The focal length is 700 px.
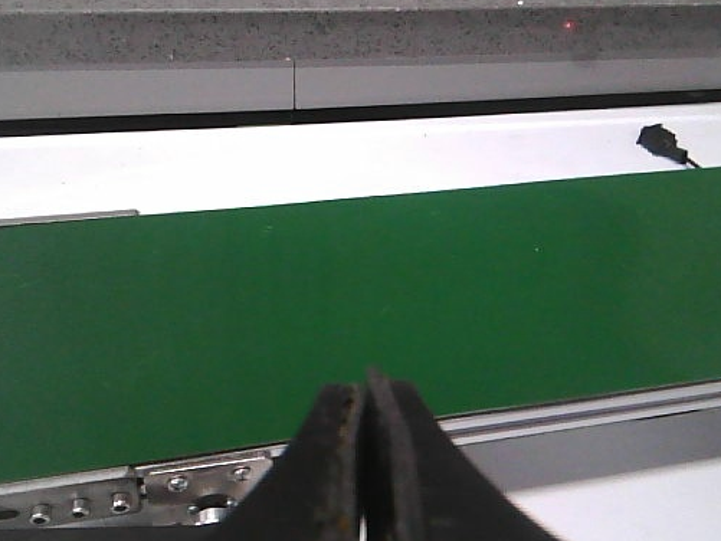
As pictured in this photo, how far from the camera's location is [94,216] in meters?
0.374

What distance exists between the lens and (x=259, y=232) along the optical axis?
0.374m

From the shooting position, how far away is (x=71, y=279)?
34.2 cm

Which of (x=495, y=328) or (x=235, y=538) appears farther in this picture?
(x=495, y=328)

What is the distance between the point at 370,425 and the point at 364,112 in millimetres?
494

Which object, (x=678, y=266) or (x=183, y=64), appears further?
(x=183, y=64)

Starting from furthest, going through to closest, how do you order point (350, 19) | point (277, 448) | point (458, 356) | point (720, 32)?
point (720, 32) → point (350, 19) → point (458, 356) → point (277, 448)

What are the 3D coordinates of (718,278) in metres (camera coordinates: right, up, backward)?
(0.185, -0.004, -0.367)

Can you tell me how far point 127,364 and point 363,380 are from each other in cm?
10.7

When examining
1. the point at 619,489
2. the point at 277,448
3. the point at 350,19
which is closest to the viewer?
the point at 277,448

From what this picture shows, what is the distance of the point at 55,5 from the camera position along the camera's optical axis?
1.577ft

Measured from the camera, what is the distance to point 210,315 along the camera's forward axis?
1.086ft

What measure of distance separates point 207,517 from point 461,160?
34.8cm

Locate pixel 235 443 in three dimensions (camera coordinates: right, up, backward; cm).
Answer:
(-5.0, -6.9, -28.4)

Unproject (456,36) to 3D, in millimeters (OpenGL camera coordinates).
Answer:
(74, 179, -540)

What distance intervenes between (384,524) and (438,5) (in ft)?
1.588

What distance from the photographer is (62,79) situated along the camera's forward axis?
20.30 inches

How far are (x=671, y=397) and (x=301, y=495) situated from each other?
0.281 metres

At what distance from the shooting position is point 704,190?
0.419 metres

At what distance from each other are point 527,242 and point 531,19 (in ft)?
0.784

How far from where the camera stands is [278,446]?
284 mm

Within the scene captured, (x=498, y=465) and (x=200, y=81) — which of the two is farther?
(x=200, y=81)

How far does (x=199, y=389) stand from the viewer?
30.1cm
